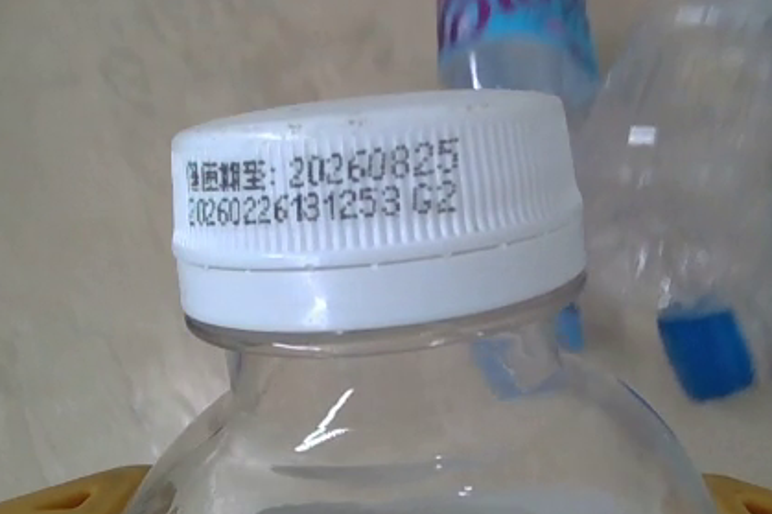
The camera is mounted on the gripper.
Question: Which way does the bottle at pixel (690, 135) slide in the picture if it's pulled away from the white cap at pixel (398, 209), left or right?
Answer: right

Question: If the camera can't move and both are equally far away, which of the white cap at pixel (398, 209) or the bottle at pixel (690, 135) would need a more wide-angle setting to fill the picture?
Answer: the bottle

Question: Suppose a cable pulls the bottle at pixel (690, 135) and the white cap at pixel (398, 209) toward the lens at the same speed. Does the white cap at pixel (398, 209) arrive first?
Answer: yes

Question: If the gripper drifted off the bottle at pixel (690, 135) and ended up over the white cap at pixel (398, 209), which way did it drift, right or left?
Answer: left

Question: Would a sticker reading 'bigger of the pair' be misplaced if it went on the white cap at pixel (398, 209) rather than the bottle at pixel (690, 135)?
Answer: yes

